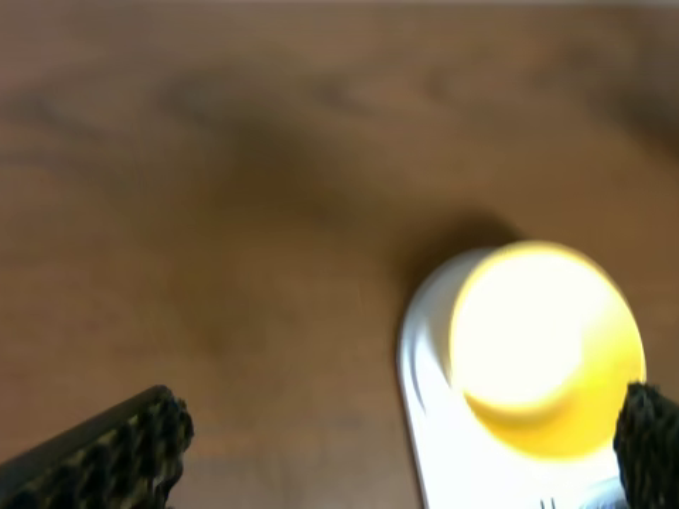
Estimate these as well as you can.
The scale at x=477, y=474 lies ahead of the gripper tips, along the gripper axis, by 0.122 m.
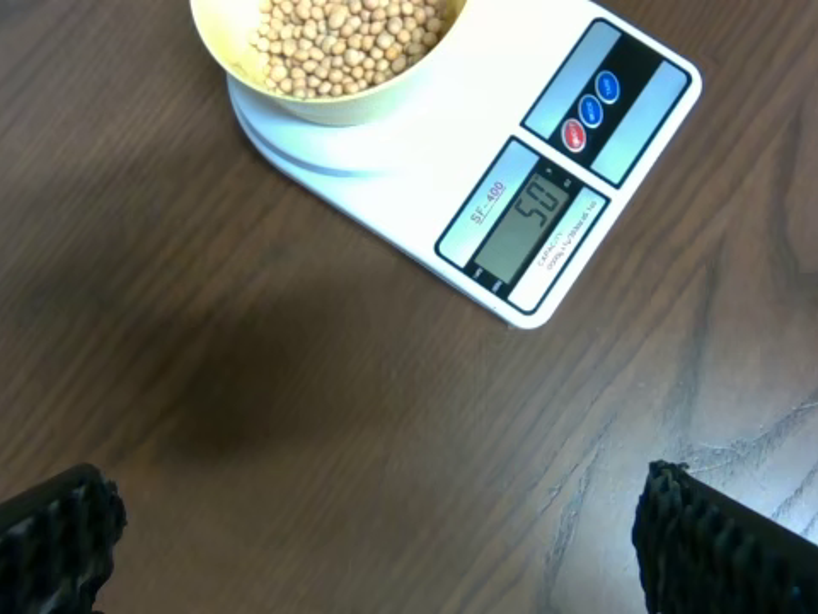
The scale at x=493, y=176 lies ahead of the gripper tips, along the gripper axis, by 0.189 m.
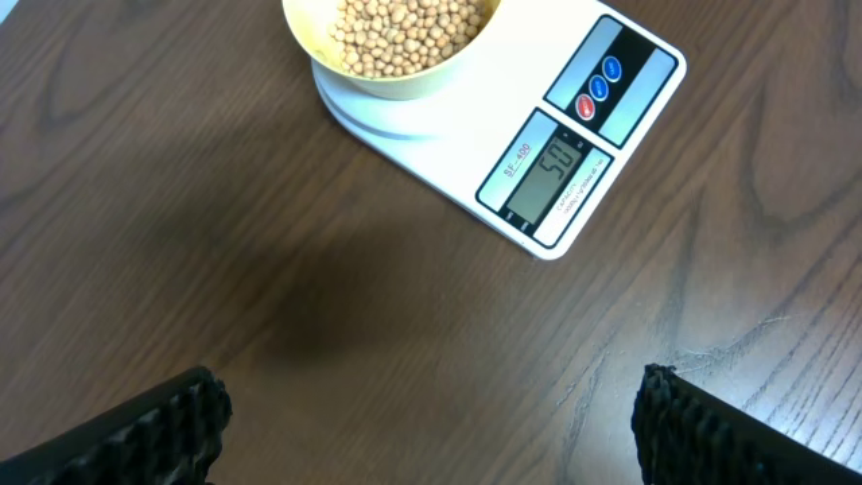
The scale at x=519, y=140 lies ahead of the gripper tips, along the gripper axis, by 0.188 m.
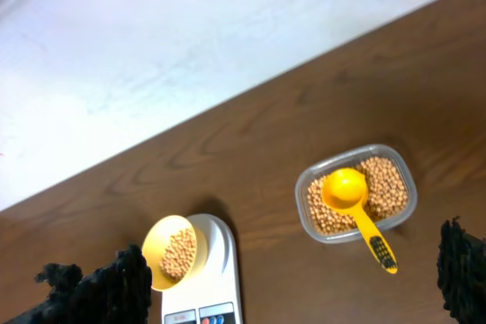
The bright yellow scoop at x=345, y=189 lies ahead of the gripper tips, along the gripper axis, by 0.304 m.
